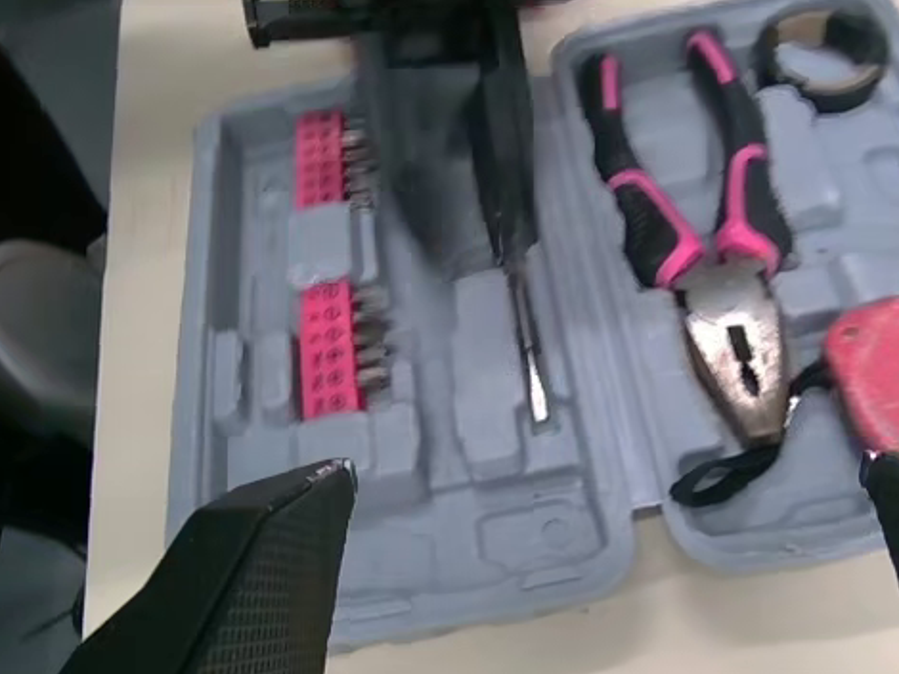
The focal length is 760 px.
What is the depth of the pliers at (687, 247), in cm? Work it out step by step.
Real span ≈ 4.7 cm
Opposite edges: (629, 262), (787, 223)
Apparent span = √((787 − 629)² + (262 − 223)²) = 163 px
Distance from the camera = focal length × real span ÷ apparent span = 760 × 4.7 ÷ 163 = 21.9 cm
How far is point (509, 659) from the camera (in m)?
0.190
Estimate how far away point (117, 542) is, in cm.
21.0
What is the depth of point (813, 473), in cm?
19.1
